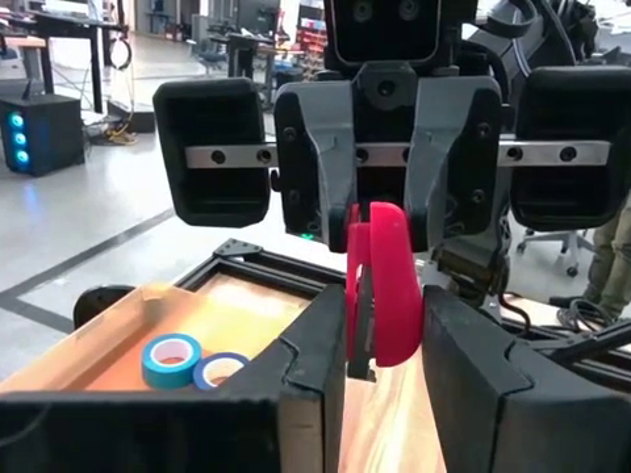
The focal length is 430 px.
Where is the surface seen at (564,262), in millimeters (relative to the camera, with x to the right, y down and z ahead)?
(1759, 181, 2872)

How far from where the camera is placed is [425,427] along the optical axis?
1.450ft

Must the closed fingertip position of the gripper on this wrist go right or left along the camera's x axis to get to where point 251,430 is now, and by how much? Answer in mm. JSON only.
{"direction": "left", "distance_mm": 23}

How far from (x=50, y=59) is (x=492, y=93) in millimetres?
4022

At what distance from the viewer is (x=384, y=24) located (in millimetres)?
172

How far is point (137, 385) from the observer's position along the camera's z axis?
450 millimetres

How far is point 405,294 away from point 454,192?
0.235 feet

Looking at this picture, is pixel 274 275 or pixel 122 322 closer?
pixel 122 322

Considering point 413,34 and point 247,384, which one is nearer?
point 247,384

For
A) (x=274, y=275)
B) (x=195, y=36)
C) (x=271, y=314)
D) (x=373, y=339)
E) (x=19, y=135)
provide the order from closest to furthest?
1. (x=373, y=339)
2. (x=271, y=314)
3. (x=274, y=275)
4. (x=19, y=135)
5. (x=195, y=36)

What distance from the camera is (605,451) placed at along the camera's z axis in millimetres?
39

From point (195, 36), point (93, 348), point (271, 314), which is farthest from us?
point (195, 36)

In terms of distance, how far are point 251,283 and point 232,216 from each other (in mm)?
464

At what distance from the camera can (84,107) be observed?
12.731 ft

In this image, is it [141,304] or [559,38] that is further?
[141,304]

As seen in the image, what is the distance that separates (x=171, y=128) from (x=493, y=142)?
0.13 metres

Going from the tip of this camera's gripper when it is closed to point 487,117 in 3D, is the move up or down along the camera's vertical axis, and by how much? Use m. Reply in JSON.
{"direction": "up", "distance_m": 0.062}

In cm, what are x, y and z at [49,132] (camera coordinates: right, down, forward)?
(-178.9, -70.4, 298.9)

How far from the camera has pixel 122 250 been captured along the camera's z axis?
230.5 centimetres

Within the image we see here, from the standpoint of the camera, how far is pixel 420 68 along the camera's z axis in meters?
0.18

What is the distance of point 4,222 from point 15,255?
39.7 centimetres

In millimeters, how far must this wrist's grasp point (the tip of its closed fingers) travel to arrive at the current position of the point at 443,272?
495

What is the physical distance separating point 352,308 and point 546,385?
1.96 inches

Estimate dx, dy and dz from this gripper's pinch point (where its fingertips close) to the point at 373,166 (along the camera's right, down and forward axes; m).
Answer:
(0.006, -0.049, 0.064)

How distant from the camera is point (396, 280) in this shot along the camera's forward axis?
0.10 metres

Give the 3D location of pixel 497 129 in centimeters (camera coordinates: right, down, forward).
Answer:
(6.4, -3.8, 14.6)

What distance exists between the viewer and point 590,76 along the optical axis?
146 millimetres
